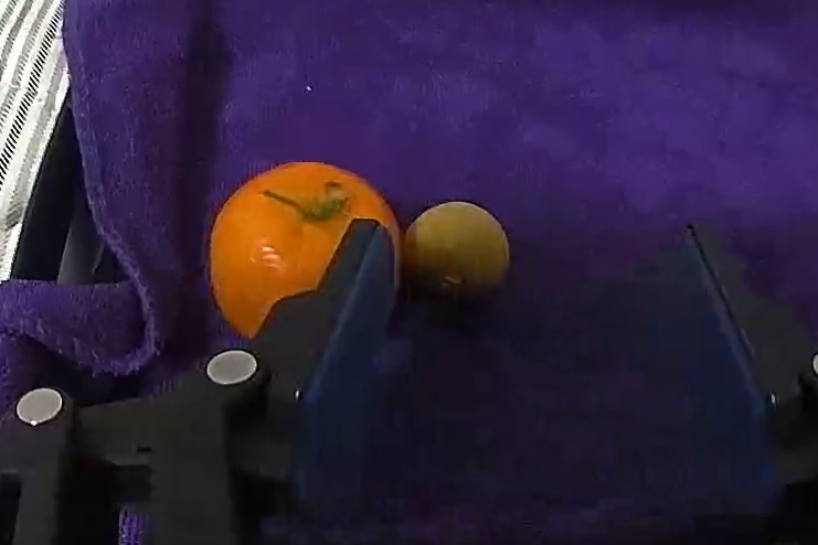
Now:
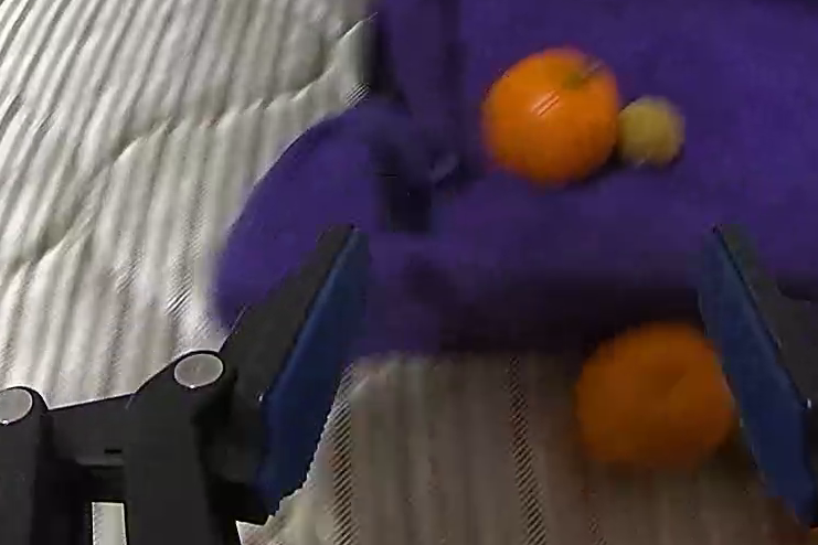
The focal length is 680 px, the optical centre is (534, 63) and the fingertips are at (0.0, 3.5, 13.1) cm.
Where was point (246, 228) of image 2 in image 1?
out of view
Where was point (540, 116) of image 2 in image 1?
[268, 265]
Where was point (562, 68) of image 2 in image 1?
[297, 197]
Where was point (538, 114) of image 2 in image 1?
[265, 262]
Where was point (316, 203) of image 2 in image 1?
out of view
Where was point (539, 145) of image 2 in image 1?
[267, 306]
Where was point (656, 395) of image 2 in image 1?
out of view
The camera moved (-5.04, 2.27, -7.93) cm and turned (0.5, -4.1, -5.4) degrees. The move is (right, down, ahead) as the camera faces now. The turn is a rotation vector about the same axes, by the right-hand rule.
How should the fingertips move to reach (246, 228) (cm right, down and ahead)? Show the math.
Same point in image 1: out of view, so can't triangulate
Estimated depth ~ 15.6 cm
Right of the camera ~ -7.2 cm
Down from the camera ~ 4.1 cm
From the fingertips = (right, down, depth) - fingertips = (-7.2, 4.1, 15.6) - (0.0, 3.5, 13.1) = (-7.2, 0.6, 2.5) cm
Between the fingers? no
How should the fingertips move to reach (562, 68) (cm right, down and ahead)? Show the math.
Same point in image 1: (297, 197)
Lens distortion: small
With the camera's turn undone = (297, 197) rotated by (-0.5, 4.1, 5.4) degrees = (338, 180)
Disparity in x = 338 - 562 = -224 px
Pixels from centre = 338 - 534 = -196 px
Depth = (focal length * move right - pixels from centre * move ahead) / disparity = (680 * (-5.04) - (-196) * (-7.93)) / (-224) = (-3427.2 - 1554.28) / (-224) = -4981.48 / (-224) = 22.2 cm
Right of the camera = (x - centre x) * depth / focal length = (562 - 534) * 22.2 / 680 = 0.9 cm
Down from the camera = (y - centre y) * depth / focal length = (68 - 63) * 22.2 / 680 = 0.2 cm
From the fingertips = (right, down, depth) - fingertips = (0.9, 0.2, 22.2) - (0.0, 3.5, 13.1) = (0.9, -3.3, 9.1) cm
Between the fingers? no
